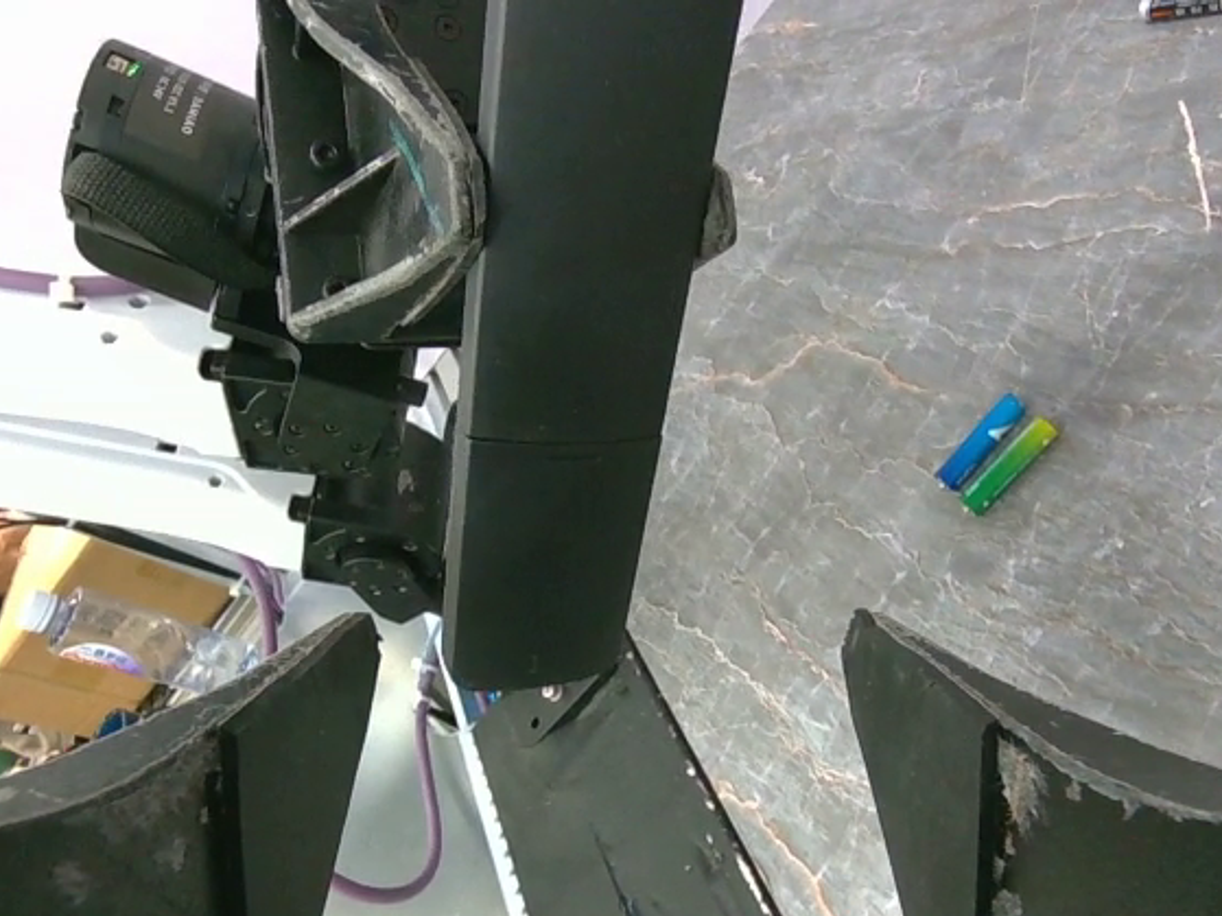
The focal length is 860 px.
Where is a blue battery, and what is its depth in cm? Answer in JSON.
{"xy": [980, 442], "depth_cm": 33.4}
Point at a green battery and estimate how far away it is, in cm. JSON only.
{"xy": [1024, 449], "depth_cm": 32.0}
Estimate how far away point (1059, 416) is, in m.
0.33
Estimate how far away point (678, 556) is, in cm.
44.2
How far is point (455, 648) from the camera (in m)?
0.17
